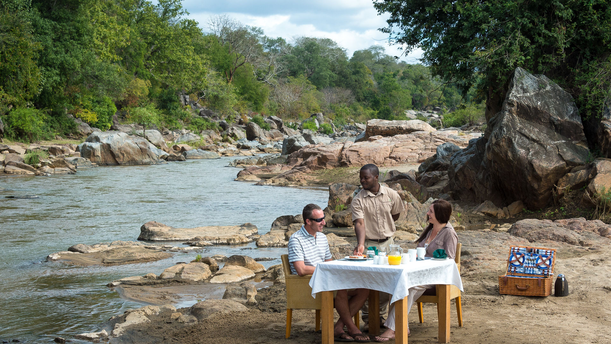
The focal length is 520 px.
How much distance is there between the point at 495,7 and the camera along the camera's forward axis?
42.3 ft

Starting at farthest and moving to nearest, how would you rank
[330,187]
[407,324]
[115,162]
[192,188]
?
[115,162] → [192,188] → [330,187] → [407,324]

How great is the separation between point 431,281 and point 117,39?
126ft

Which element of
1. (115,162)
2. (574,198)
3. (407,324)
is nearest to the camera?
(407,324)

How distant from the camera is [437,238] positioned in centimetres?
486

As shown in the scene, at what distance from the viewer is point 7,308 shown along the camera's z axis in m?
6.62

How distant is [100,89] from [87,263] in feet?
101

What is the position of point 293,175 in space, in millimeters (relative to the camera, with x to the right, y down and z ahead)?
(-573, 171, 24359)

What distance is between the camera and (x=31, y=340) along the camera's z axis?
5.42 metres

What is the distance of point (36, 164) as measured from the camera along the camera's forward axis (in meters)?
26.7

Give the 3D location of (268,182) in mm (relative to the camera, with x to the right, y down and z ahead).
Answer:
(-1726, 463, 24031)

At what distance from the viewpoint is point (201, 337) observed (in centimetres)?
495

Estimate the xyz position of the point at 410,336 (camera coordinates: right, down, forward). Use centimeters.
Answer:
(93, 145, 459)

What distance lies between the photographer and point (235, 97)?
57.2m

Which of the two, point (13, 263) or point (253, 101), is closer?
point (13, 263)

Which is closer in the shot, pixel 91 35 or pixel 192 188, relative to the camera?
pixel 192 188

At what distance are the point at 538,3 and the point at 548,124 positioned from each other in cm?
303

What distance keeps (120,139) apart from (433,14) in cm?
2408

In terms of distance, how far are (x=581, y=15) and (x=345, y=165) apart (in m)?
13.7

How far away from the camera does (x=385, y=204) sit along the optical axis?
5336 mm

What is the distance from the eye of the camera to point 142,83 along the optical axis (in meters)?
45.1

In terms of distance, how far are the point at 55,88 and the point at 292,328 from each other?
34045 millimetres
